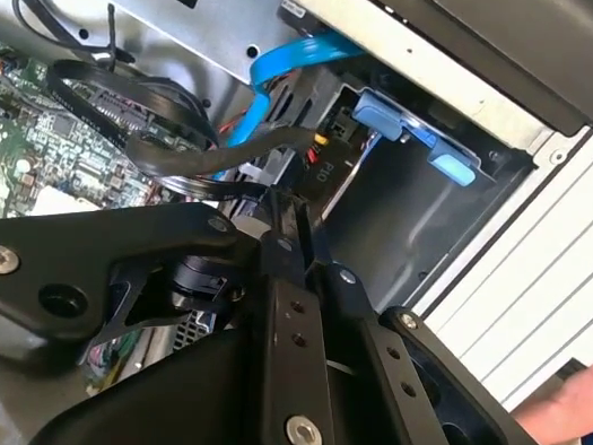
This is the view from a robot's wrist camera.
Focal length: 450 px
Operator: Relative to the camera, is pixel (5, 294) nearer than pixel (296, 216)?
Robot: yes
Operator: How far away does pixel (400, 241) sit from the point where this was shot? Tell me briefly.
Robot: 20.9 centimeters, roughly.
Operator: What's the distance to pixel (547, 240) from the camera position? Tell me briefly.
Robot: Around 36.5 centimeters.
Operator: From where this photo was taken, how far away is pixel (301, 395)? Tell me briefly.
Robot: Roughly 7.1 centimeters.
